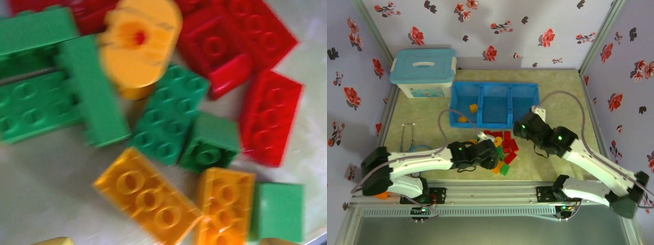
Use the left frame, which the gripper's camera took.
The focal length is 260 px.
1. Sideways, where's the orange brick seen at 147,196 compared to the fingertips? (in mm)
Left by 13 millimetres.
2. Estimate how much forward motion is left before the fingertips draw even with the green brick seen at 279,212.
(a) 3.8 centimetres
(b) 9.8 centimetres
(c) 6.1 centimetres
c
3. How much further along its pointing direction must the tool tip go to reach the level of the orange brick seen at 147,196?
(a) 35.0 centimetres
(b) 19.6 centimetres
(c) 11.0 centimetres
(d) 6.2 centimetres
d
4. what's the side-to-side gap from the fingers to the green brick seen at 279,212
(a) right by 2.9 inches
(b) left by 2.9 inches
a
